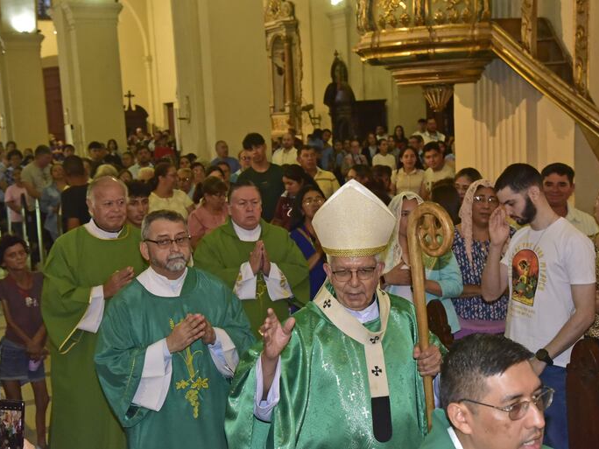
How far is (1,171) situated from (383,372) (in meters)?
12.9

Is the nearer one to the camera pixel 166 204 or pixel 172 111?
pixel 166 204

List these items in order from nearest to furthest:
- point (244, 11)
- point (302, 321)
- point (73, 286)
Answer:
point (302, 321), point (73, 286), point (244, 11)

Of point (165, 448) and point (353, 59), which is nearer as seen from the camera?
point (165, 448)

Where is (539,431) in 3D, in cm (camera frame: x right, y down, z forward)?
(62, 54, 230)

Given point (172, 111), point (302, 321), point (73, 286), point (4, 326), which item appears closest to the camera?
point (302, 321)

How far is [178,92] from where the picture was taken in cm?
1323

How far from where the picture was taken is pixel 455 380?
2384 millimetres

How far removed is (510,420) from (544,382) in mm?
2267

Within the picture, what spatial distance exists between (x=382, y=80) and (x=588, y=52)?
15.0 meters

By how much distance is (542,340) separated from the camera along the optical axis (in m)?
4.31

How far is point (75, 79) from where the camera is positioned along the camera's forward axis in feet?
57.3

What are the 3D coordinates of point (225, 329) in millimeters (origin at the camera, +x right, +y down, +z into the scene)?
(-370, 526, 4454)

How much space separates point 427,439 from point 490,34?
5.03 meters

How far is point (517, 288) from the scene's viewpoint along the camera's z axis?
4.46 metres

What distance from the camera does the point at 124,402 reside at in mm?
4178

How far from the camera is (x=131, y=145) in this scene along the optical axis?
21.3 m

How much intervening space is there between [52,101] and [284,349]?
32.9m

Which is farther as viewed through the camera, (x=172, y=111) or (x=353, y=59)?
(x=172, y=111)

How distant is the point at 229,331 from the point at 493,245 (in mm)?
1403

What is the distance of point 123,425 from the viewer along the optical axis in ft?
14.0

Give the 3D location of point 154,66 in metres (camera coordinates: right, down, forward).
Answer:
(-5.14, -5.59, 31.58)

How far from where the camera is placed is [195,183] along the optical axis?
10593mm
